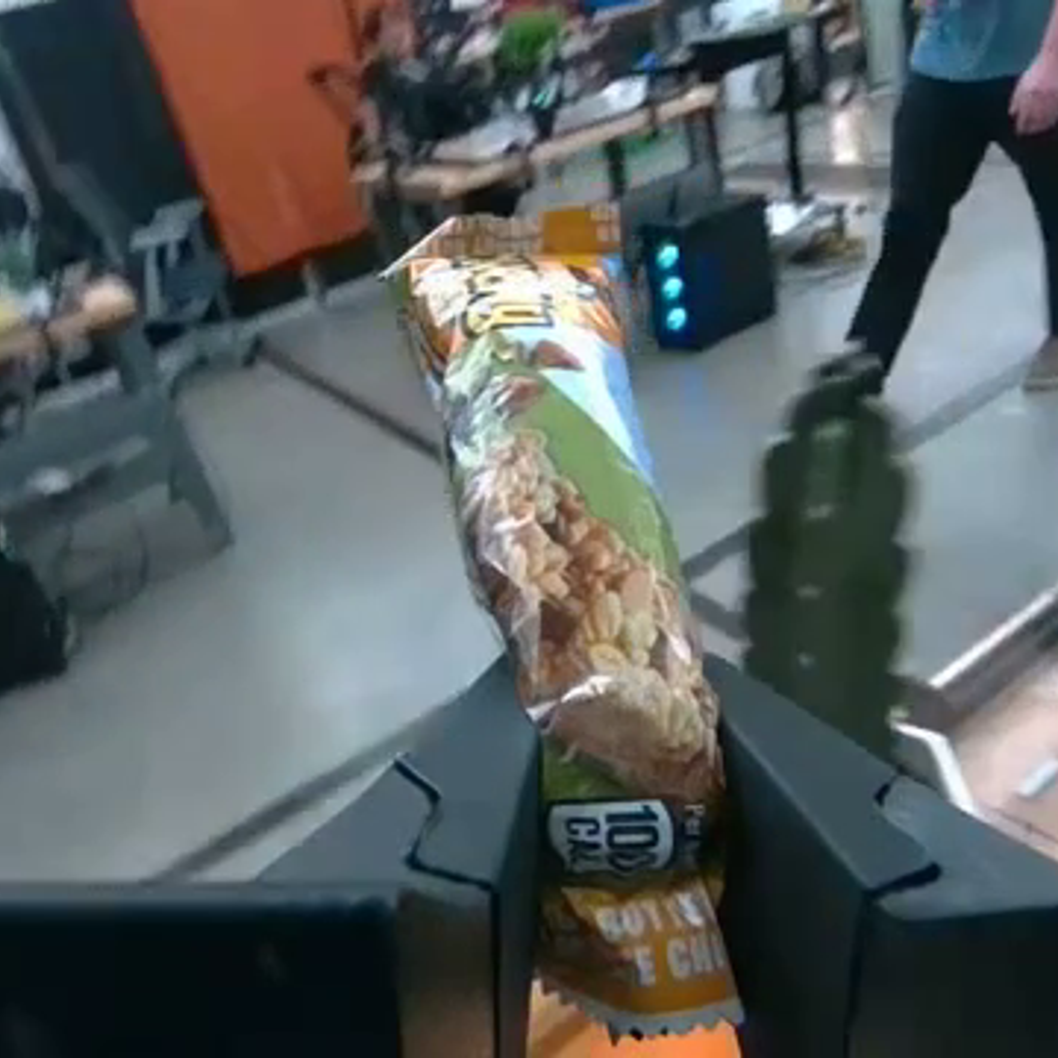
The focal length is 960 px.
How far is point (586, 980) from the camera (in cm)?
8.9
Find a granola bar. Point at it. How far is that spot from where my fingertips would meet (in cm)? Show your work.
Where the fingertips would meet: at (633, 704), depth ≈ 11.0 cm
Granola bar: at (553, 559), depth ≈ 9.6 cm
Ahead = object depth − fingertip depth = 9.6 − 11.0 = -1.4 cm
Right of the fingertips ≈ -0.9 cm
Down from the fingertips ≈ -1.7 cm
Straight-line distance = √(ahead² + right² + down²) = √((-1.4)² + (-0.9)² + (-1.7)²) = 2.4 cm
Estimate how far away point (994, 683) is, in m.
0.68
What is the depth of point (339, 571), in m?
2.74
